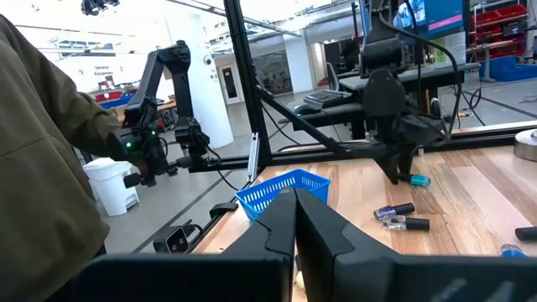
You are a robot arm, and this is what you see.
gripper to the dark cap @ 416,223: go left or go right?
Right.
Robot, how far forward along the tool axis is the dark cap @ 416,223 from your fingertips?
~239 mm.
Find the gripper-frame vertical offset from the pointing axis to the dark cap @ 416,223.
181 mm down.
